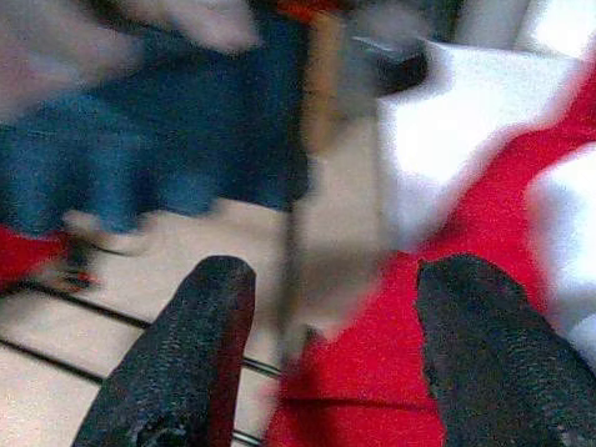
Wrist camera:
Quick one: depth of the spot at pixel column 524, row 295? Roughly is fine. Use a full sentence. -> The camera is separated from the spot at pixel column 524, row 295 by 8 cm.
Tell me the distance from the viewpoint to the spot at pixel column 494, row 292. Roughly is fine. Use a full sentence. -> From the lens, the spot at pixel column 494, row 292 is about 8 cm away.
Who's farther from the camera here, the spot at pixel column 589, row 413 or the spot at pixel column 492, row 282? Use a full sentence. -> In terms of distance to the camera, between the spot at pixel column 589, row 413 and the spot at pixel column 492, row 282 the larger belongs to the spot at pixel column 492, row 282.
